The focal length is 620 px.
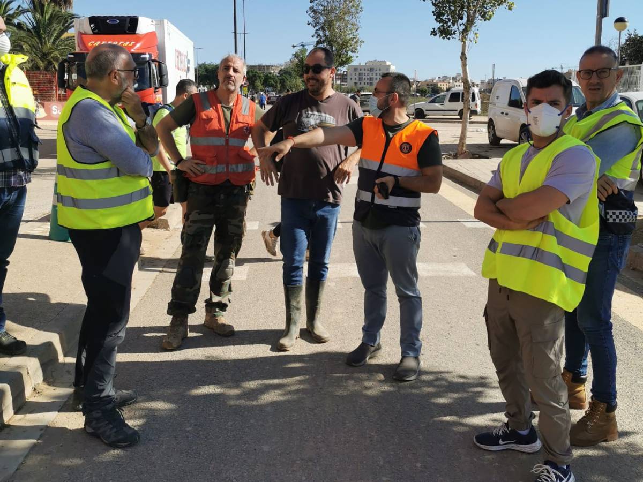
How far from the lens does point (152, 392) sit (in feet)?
12.6

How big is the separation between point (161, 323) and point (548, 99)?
11.5ft

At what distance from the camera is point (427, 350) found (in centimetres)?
456

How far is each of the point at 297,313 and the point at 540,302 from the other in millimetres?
2198

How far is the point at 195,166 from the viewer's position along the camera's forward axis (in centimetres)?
449

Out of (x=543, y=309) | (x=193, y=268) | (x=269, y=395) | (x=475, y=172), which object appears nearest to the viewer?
(x=543, y=309)

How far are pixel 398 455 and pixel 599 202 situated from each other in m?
1.65

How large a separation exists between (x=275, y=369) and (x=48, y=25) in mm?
40161

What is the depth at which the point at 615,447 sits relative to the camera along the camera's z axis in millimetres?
3275

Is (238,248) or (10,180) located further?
(238,248)

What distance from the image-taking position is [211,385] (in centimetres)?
395

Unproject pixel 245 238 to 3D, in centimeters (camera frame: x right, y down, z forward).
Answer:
(-101, -3, 826)

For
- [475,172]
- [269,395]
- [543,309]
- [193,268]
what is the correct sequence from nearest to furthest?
[543,309], [269,395], [193,268], [475,172]

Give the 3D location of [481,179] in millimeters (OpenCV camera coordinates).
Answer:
(3220, -1242, 12469)

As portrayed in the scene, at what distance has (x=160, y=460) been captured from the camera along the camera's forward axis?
10.2ft

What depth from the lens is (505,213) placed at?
2.86 metres

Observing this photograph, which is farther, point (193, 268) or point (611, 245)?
point (193, 268)

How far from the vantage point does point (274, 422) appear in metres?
3.51

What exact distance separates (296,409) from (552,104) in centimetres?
218

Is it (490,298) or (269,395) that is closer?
(490,298)

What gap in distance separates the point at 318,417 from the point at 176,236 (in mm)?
5221

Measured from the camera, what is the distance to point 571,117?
12.0ft

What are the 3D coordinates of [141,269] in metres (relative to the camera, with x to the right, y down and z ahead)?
(-1.92, 0.31, 6.64)
